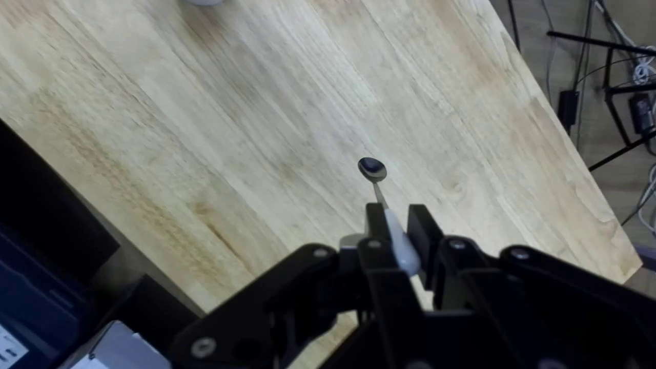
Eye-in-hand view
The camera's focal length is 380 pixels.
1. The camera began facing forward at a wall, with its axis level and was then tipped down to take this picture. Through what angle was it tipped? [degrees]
about 75 deg
